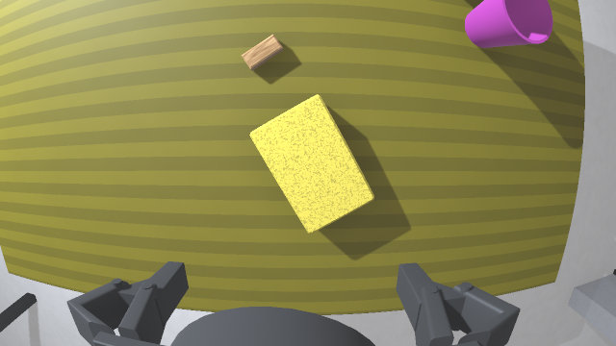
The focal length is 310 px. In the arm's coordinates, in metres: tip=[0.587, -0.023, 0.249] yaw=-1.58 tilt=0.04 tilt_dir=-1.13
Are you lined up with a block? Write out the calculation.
Block: at (262, 52)
Where the gripper would land: (294, 193)
Error right in the picture ~ -0.030 m
Error up in the picture ~ 0.134 m
Picture right, in the arm's axes = (cos(yaw), sin(yaw)) = (cos(-1.58), sin(-1.58)) = (-0.009, -1.000)
Picture up, in the arm's axes = (-sin(yaw), cos(yaw)) = (1.000, -0.009)
Move = error right * picture right + error up * picture up = -0.030 * (-0.009, -1.000) + 0.134 * (1.000, -0.009) = (0.134, 0.029) m
Target = tip + move = (0.587, -0.023) + (0.134, 0.029) = (0.721, 0.006) m
Distance to move = sqrt(0.134**2 + 0.029**2) = 0.137 m
Lined up (within 0.02 m)? 0.137 >= 0.02, so no
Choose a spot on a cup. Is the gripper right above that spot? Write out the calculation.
Cup: at (500, 28)
Where the gripper would land: (294, 193)
Error right in the picture ~ 0.192 m
Error up in the picture ~ 0.161 m
Picture right, in the arm's axes = (cos(yaw), sin(yaw)) = (cos(-1.58), sin(-1.58)) = (-0.009, -1.000)
Picture up, in the arm's axes = (-sin(yaw), cos(yaw)) = (1.000, -0.009)
Move = error right * picture right + error up * picture up = 0.192 * (-0.009, -1.000) + 0.161 * (1.000, -0.009) = (0.159, -0.193) m
Target = tip + move = (0.587, -0.023) + (0.159, -0.193) = (0.746, -0.216) m
Distance to move = sqrt(0.159**2 + (-0.193)**2) = 0.250 m
Lined up (within 0.02 m)? 0.250 >= 0.02, so no
